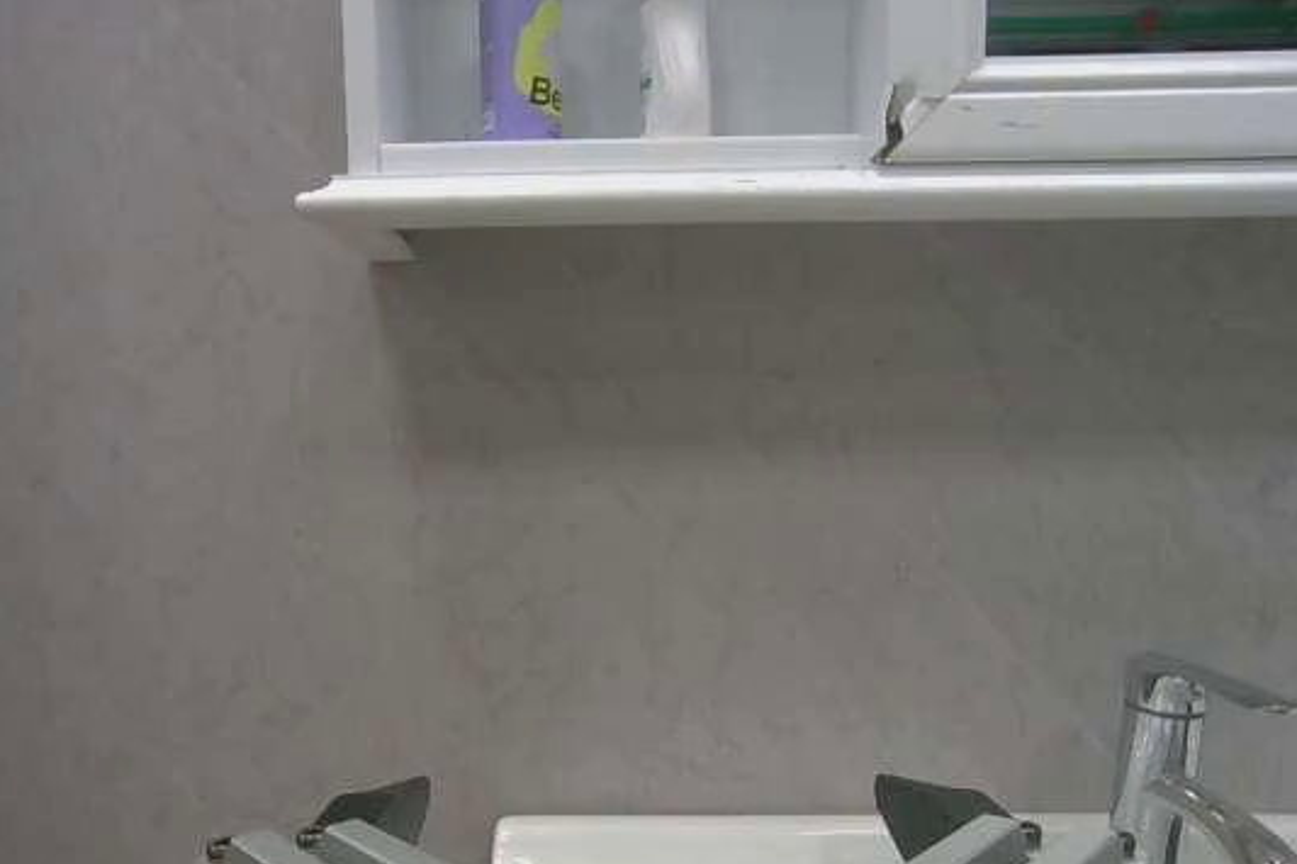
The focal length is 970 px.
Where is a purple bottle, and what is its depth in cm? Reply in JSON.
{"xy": [517, 52], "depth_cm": 49.8}
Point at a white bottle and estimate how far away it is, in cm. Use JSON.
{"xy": [677, 57], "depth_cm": 53.3}
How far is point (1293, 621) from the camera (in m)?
0.620
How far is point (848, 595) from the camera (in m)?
0.625
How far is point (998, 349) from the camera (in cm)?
60.0
